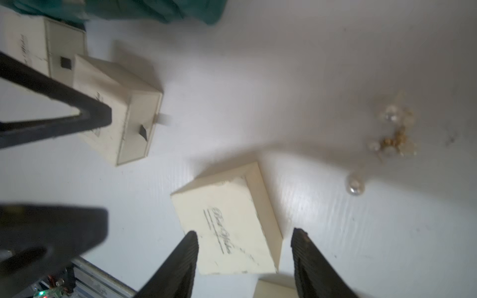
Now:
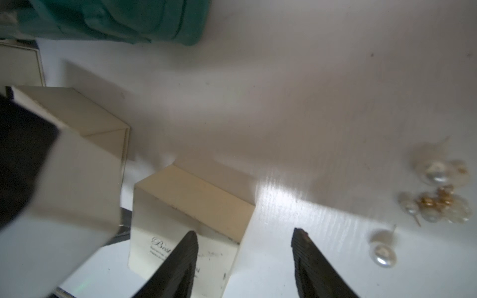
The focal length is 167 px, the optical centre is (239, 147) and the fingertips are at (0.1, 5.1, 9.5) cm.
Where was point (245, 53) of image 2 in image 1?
[251, 31]
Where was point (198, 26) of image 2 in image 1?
[218, 8]
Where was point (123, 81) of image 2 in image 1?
[155, 55]
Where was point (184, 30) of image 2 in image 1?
[210, 8]
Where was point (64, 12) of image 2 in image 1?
out of view
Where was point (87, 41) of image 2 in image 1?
[131, 21]
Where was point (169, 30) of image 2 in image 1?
[200, 6]
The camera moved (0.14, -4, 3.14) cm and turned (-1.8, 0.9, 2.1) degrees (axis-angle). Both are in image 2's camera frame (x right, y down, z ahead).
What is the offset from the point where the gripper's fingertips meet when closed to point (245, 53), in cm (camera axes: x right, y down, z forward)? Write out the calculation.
Match in image 1: (251, 31)
Lens distortion: small, but non-square pixels can throw off triangulation
Depth ≈ 10.2 cm
Right of the camera ≈ 0.4 cm
Down from the camera ≈ -5.3 cm
Offset = (right, down, depth) − fingertips = (0.4, -5.3, 10.2) − (0.1, 5.1, 9.5) = (0.3, -10.4, 0.7) cm
Would the fingertips close on that exact spot? no
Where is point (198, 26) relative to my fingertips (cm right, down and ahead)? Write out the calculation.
Match in image 1: (218, 8)
Lens distortion: small, but non-square pixels can throw off triangulation
Depth ≈ 9.7 cm
Right of the camera ≈ -2.4 cm
Down from the camera ≈ -6.5 cm
Offset = (right, down, depth) − fingertips = (-2.4, -6.5, 9.7) − (0.1, 5.1, 9.5) = (-2.5, -11.6, 0.2) cm
Would the fingertips close on that exact spot? no
